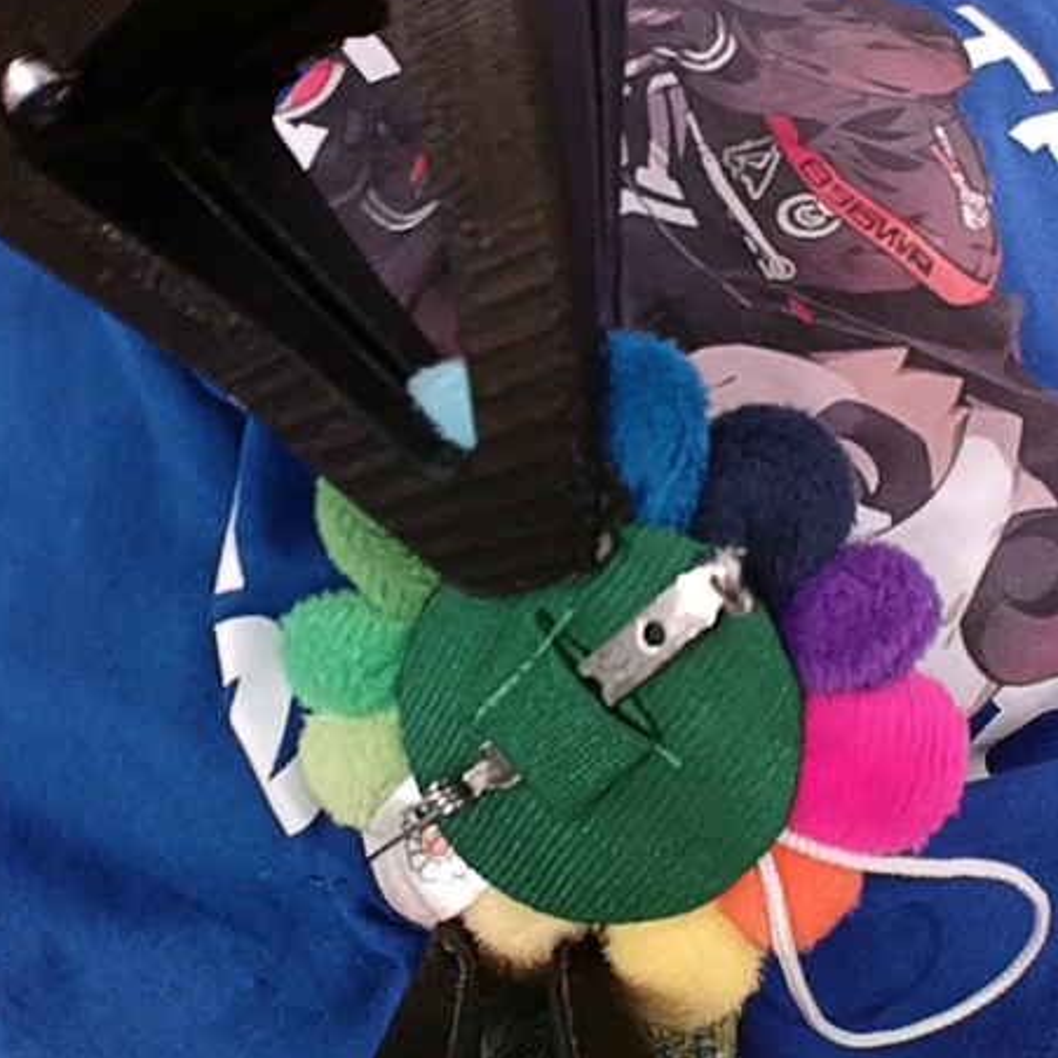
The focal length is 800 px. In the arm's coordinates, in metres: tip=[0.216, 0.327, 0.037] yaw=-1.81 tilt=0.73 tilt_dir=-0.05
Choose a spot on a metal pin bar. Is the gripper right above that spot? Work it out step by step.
Metal pin bar: pixel (667, 629)
Going straight down, the gripper lands at: (510, 946)
Error right in the picture ≈ 0.021 m
Error up in the picture ≈ 0.036 m
Picture right, in the arm's axes = (cos(yaw), sin(yaw)) = (cos(-1.81), sin(-1.81)) = (-0.237, -0.972)
Picture up, in the arm's axes = (-sin(yaw), cos(yaw)) = (0.972, -0.237)
Move = error right × picture right + error up × picture up = 0.021 × (-0.237, -0.972) + 0.036 × (0.972, -0.237) = (0.030, -0.029) m
Goal = tip + move = (0.216, 0.327) + (0.030, -0.029) = (0.246, 0.298) m
Distance to move = √(0.030² + (-0.029)²) = 0.042 m
Lined up (within 0.02 m)? 0.042 ≥ 0.02, so no
